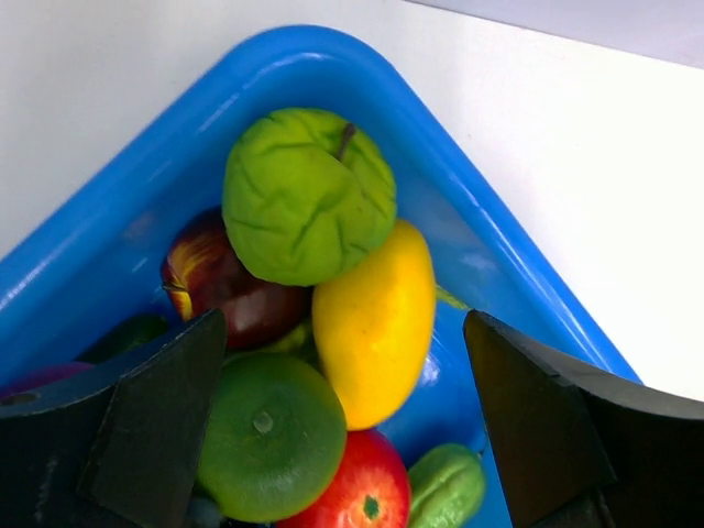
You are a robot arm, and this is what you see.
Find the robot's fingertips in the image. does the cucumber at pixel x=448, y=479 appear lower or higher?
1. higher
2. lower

2.

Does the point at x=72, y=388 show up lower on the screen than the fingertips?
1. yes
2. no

1.

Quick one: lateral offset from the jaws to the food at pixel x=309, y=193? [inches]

0.5 inches to the left.

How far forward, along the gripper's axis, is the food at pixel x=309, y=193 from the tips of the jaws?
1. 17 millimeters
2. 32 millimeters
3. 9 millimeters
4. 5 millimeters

2.

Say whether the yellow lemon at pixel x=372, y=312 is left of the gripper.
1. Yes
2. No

2.

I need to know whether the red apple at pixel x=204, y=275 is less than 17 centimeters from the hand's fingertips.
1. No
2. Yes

2.

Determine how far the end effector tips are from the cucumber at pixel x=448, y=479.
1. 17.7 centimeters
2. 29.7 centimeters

1.

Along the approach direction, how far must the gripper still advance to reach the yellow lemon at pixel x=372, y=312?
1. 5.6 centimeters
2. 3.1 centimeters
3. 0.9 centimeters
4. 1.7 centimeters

2.

